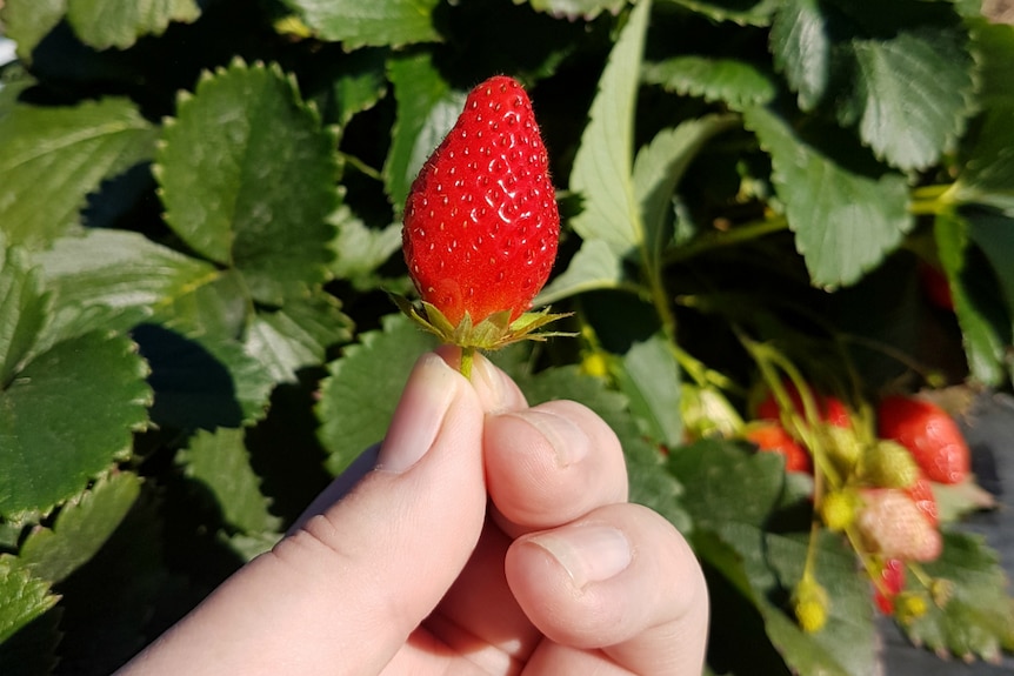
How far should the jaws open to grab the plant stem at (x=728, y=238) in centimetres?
0.4 cm

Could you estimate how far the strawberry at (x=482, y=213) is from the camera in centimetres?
17.0 cm

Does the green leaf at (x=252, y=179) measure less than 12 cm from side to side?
yes

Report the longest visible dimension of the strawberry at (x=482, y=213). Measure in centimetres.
4.3 cm

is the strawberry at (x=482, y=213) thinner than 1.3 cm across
no

